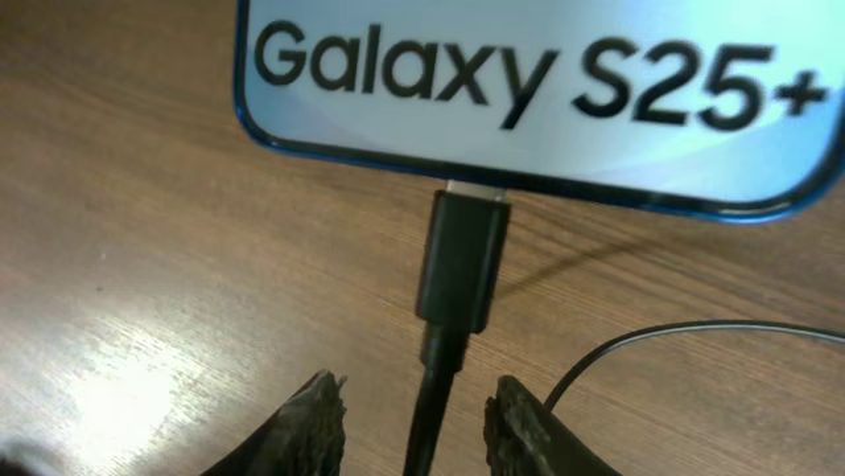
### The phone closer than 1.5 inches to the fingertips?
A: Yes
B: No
B: No

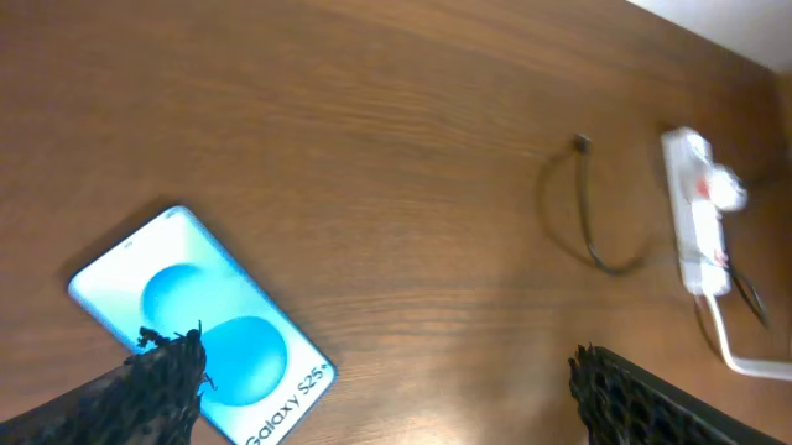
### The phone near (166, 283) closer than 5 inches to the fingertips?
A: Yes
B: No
B: No

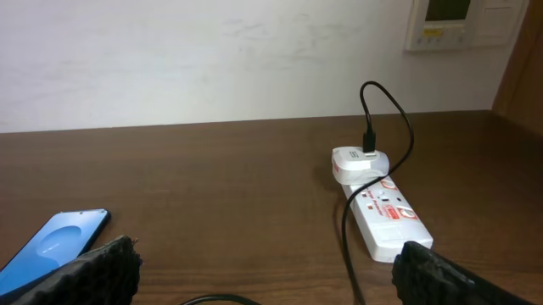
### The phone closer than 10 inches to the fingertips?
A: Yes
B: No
B: No

